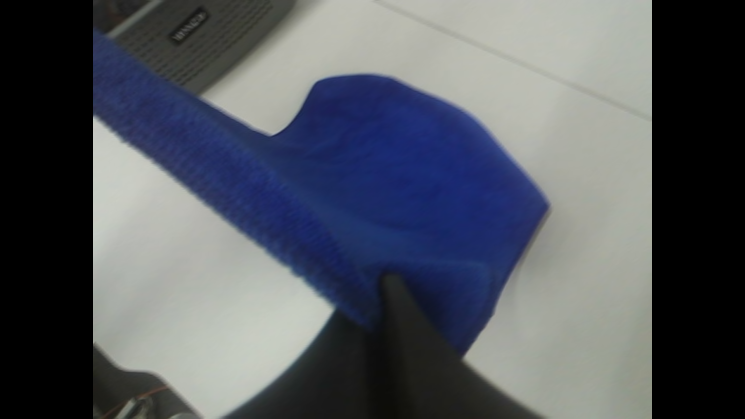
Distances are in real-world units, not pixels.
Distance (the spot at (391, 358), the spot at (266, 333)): 16.4 inches
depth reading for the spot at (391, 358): 3.4 inches
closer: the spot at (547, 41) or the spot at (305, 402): the spot at (305, 402)
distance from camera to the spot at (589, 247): 18.1 inches
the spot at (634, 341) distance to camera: 16.9 inches
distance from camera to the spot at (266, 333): 19.0 inches
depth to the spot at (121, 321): 20.2 inches
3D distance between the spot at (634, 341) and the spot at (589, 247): 3.3 inches
